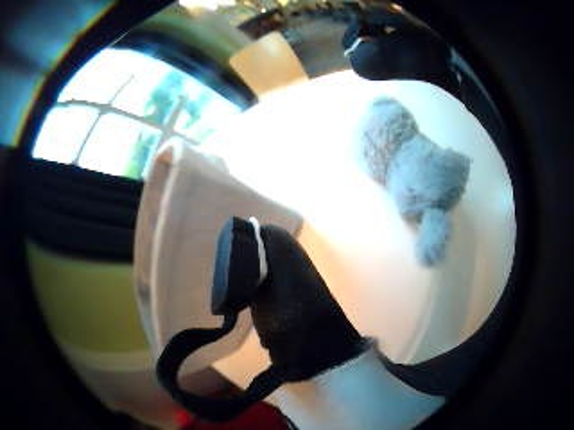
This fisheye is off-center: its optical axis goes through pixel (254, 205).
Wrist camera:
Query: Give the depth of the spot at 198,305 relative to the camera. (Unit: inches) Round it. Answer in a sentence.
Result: The spot at 198,305 appears at a camera distance of 5 in.
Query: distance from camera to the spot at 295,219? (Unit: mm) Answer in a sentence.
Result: The camera is separated from the spot at 295,219 by 186 mm.
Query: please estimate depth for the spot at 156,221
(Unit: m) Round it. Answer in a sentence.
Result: The range from the camera to the spot at 156,221 is 0.27 m.
